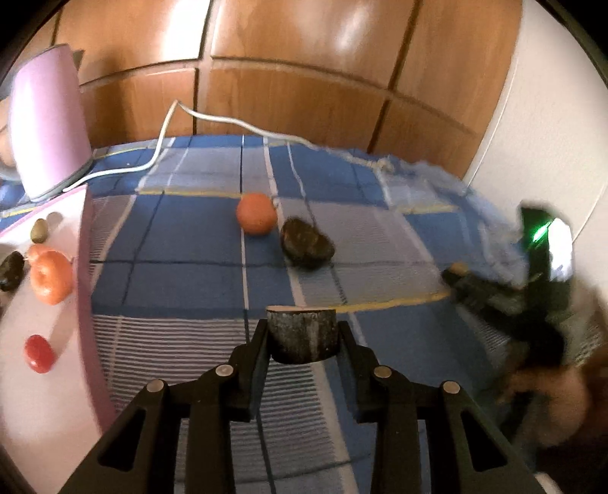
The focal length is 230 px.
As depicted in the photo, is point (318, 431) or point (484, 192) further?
point (484, 192)

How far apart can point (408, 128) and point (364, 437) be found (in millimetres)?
600

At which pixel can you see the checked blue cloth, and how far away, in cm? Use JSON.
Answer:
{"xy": [182, 273], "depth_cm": 16.6}

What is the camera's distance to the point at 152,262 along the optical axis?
0.165 meters

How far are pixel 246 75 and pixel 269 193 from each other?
274 millimetres

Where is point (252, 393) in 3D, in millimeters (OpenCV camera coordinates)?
(-16, 42, 67)

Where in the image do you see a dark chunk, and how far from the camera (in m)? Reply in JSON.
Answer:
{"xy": [302, 334], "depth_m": 0.093}

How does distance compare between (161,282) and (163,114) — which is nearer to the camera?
(161,282)

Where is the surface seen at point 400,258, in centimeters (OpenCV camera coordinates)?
(10.8, -0.7, 24.2)

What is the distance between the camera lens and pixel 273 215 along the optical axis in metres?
0.204

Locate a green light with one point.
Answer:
[539, 233]

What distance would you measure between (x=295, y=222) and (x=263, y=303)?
74 millimetres

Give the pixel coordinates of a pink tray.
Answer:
[81, 304]

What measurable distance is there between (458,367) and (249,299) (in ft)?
0.607

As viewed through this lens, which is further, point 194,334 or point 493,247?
point 493,247

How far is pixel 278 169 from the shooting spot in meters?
0.323

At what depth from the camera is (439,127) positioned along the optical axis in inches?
18.01

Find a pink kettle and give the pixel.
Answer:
[45,125]

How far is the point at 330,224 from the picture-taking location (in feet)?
0.840

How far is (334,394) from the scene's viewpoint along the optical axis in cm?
12.8

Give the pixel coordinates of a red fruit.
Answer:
(38, 353)

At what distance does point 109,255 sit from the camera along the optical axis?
0.508 feet

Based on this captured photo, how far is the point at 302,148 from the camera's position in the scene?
0.360 metres
